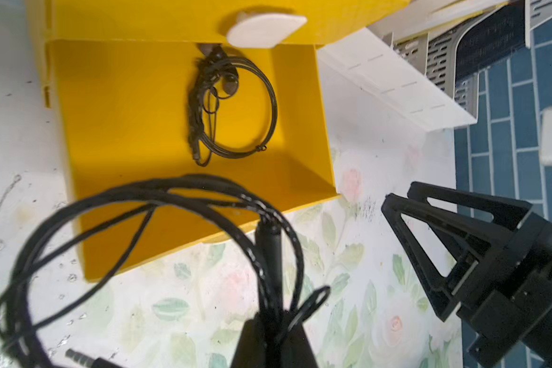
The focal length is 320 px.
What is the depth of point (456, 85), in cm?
53.2
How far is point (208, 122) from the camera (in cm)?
25.4
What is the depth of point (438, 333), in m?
0.571
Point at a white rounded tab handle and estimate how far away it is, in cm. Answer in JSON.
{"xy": [264, 28], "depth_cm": 16.4}
